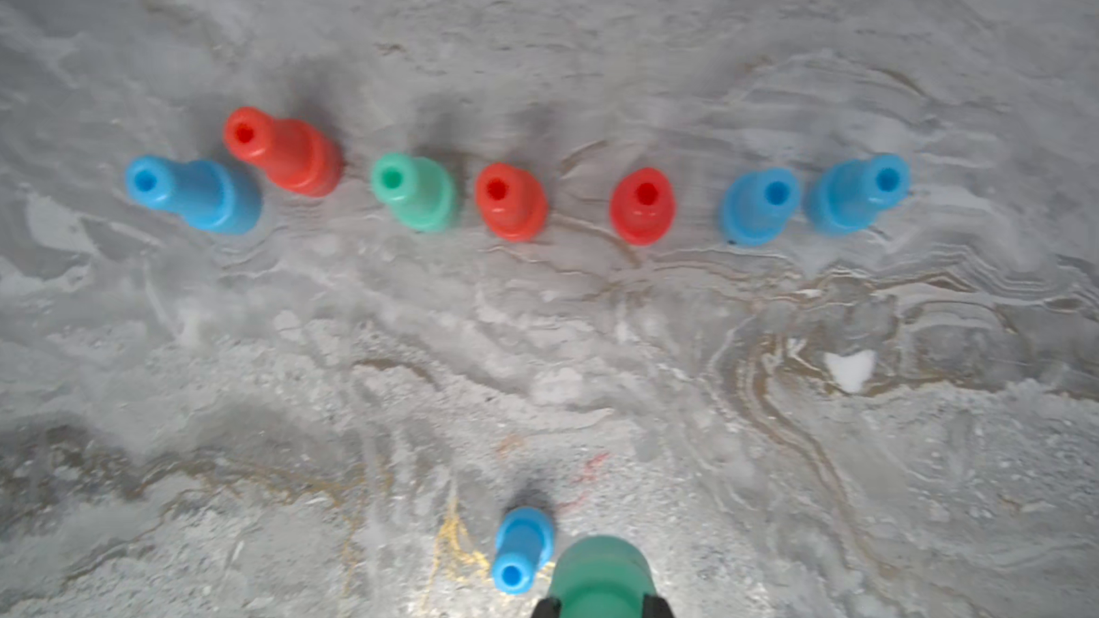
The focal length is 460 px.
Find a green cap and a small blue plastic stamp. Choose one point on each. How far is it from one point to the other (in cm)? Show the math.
Green cap: pixel (414, 187), depth: about 16.3 cm
Small blue plastic stamp: pixel (209, 193), depth: about 17.8 cm
Difference in the image plane: about 8.6 cm
Depth difference = 17.8 - 16.3 = 1.5 cm
Total distance = sqrt(difference in the image plane^2 + depth difference^2) = sqrt(8.6^2 + 1.5^2) = 8.7 cm
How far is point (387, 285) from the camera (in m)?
0.203
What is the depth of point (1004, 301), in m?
0.198
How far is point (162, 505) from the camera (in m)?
0.216
